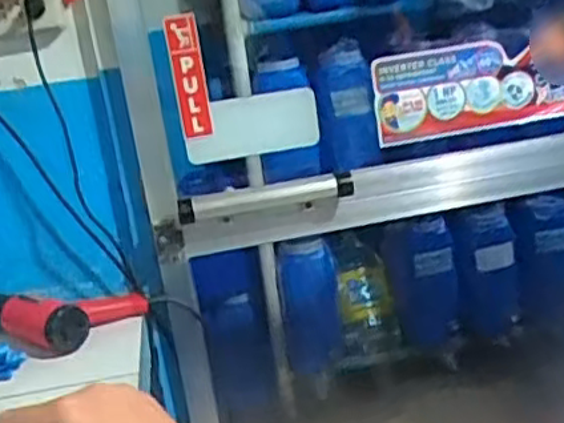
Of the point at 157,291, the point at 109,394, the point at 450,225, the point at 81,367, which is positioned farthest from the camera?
the point at 450,225

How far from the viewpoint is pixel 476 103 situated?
4.675ft

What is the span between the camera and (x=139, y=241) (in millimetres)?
1368

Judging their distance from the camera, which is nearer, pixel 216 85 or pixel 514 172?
pixel 514 172

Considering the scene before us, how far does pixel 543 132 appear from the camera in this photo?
5.063 feet

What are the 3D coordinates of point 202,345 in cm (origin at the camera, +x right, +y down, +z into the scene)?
(-14.4, 24.3, 140.2)

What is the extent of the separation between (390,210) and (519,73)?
1.196 feet

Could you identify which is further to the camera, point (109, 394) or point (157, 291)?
point (157, 291)

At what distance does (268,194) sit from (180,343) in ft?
1.069

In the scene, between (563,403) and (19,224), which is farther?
(563,403)

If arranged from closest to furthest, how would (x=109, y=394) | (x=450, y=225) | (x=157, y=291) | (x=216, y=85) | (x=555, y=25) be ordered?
(x=109, y=394)
(x=157, y=291)
(x=555, y=25)
(x=450, y=225)
(x=216, y=85)

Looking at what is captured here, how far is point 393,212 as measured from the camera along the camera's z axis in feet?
4.681

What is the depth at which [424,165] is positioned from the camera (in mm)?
1386

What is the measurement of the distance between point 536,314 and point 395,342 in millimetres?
593

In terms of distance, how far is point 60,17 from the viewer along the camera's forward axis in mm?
1277

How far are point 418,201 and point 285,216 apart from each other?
11.78 inches

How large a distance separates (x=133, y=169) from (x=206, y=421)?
0.500 meters

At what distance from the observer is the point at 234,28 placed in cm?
219.6

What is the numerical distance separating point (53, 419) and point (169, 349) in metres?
0.950

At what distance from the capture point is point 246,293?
2.352 meters

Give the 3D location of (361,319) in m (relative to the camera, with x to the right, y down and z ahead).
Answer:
(0.248, 0.340, 2.413)

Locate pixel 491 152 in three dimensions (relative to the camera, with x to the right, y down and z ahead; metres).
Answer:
(0.407, -0.115, 1.489)

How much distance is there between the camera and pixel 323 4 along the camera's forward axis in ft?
6.899
